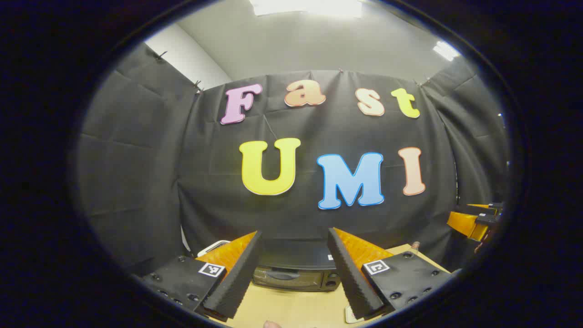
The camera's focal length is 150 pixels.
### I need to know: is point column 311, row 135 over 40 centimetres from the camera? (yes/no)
yes

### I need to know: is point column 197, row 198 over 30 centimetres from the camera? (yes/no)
yes

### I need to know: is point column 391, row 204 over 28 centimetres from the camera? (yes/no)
yes

